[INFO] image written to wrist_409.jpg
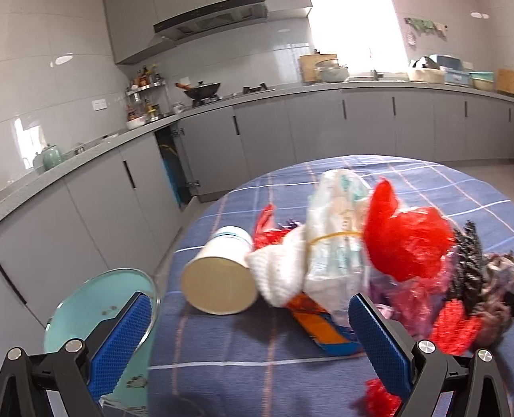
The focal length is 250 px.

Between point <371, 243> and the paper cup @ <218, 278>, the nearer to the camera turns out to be point <371, 243>.
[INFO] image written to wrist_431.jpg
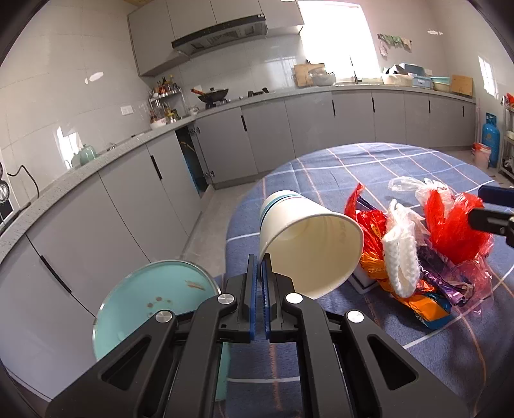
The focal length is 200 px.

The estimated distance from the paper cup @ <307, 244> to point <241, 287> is 8.6 cm.
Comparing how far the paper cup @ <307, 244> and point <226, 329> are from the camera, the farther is the paper cup @ <307, 244>.
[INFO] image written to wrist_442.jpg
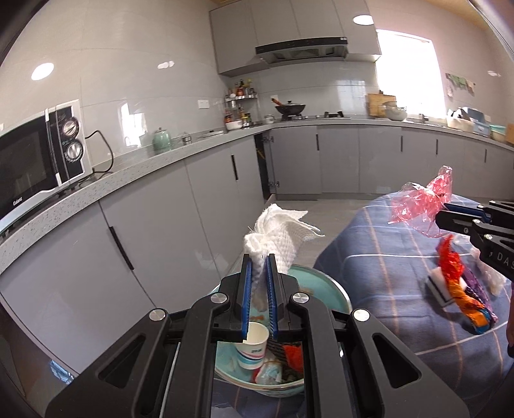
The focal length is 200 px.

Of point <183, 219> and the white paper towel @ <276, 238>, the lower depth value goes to the white paper towel @ <276, 238>.
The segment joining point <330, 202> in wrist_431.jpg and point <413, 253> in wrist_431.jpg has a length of 19.8 cm.
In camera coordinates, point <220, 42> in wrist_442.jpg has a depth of 160.9 cm.
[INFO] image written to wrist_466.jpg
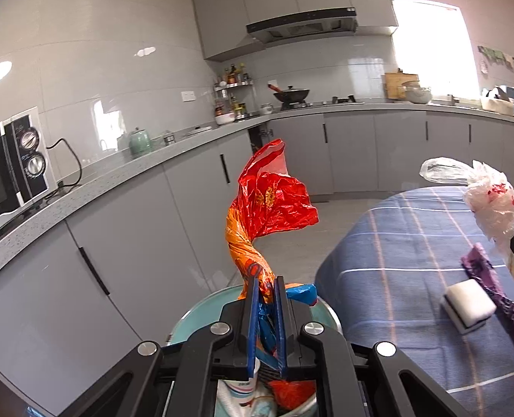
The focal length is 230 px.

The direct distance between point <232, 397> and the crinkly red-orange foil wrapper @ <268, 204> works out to 33.0 cm.
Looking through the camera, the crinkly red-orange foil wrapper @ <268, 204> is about 17.2 cm away.
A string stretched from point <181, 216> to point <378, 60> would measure 220.1 cm.
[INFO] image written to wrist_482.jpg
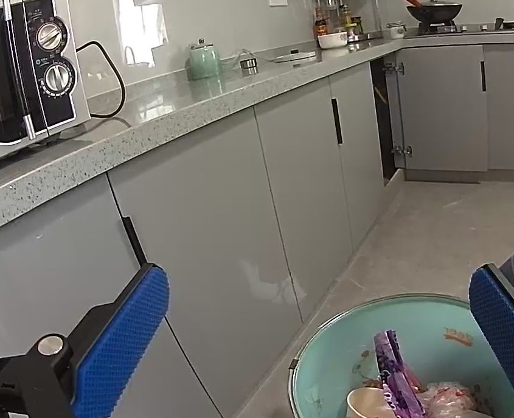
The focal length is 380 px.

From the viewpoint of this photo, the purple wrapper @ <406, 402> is 34.0 cm away.
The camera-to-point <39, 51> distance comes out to 51.7 cm.
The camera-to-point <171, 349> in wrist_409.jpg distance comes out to 19.4 cm.
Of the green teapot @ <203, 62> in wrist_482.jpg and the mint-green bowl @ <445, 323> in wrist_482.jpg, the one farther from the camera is the green teapot.
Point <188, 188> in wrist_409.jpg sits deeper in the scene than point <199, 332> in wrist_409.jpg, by 182.0 cm.
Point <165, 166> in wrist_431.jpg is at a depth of 108.6 cm.
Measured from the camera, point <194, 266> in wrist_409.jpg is 20.5 cm away.
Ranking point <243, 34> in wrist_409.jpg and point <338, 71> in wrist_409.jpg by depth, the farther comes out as point <243, 34> in wrist_409.jpg.
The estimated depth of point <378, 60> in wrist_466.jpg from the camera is 167.3 cm.
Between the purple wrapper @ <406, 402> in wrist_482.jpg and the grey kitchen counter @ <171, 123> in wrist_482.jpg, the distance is 53.2 cm.
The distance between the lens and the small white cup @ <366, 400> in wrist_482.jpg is 39.4 cm.
